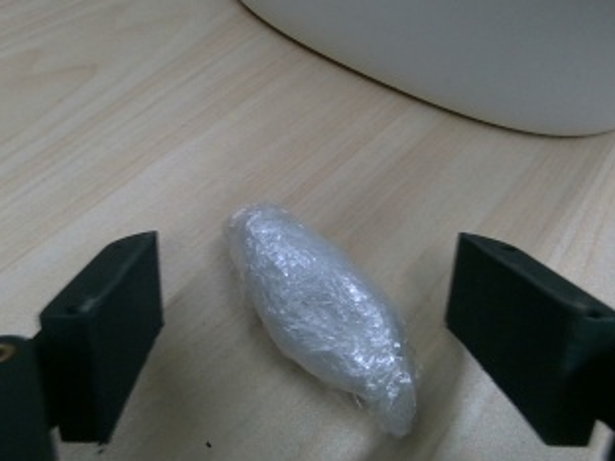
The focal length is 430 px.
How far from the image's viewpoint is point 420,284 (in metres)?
0.116

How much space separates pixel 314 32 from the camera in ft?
0.484

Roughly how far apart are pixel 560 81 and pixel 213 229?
0.105m

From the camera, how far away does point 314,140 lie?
13.6cm

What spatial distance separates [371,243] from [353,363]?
40 millimetres

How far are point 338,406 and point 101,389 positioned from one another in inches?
2.15

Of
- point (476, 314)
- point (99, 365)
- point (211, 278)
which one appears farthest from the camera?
point (211, 278)

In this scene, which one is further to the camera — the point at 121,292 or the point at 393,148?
the point at 393,148

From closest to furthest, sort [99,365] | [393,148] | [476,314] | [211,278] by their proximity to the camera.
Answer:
[99,365]
[476,314]
[211,278]
[393,148]

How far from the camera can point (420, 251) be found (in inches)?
4.74

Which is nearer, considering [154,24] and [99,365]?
[99,365]

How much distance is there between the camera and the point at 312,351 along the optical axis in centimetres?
9.2

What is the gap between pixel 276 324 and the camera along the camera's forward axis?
3.73 inches

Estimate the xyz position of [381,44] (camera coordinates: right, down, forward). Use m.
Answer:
(0.023, -0.059, 0.137)

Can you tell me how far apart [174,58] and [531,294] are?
0.133m

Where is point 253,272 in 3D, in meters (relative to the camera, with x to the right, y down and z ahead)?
(-0.013, 0.010, 0.098)

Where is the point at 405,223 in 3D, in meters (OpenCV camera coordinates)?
(0.027, -0.002, 0.124)

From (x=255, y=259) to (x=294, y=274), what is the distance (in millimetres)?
10

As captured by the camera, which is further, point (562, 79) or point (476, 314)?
point (562, 79)

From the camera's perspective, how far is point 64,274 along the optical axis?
0.105m

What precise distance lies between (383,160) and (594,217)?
63 mm

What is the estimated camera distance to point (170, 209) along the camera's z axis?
0.387ft

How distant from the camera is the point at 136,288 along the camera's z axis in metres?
0.075
